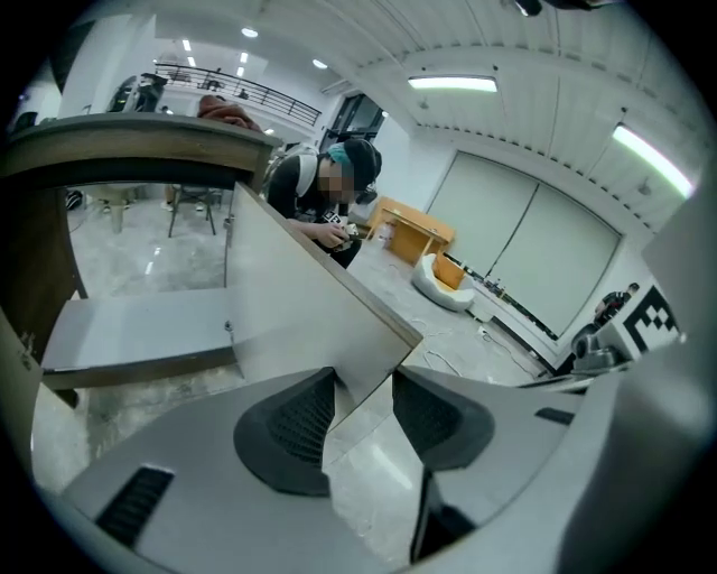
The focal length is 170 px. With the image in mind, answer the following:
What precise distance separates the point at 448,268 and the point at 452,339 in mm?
1157

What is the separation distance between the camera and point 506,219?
242.1cm

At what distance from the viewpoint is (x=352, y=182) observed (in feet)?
2.056

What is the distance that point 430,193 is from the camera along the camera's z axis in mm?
3236

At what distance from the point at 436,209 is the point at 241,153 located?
12.430 ft

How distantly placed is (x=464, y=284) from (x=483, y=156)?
2.675 m

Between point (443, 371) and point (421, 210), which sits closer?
point (443, 371)

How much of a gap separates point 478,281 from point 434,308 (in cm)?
146.8

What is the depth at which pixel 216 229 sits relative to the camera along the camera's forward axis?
4.301ft

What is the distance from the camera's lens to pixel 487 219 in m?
2.643

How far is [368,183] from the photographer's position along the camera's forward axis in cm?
63.4

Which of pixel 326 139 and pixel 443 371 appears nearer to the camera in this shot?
pixel 443 371

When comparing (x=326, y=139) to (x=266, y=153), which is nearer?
(x=266, y=153)

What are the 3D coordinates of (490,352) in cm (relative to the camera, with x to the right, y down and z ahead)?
(144.5, 79.5, 153.2)

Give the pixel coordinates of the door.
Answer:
(292, 292)

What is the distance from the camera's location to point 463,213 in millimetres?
2925

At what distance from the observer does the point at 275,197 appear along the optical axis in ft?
2.143

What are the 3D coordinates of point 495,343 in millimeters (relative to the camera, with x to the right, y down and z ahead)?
(1767, 814, 1790)
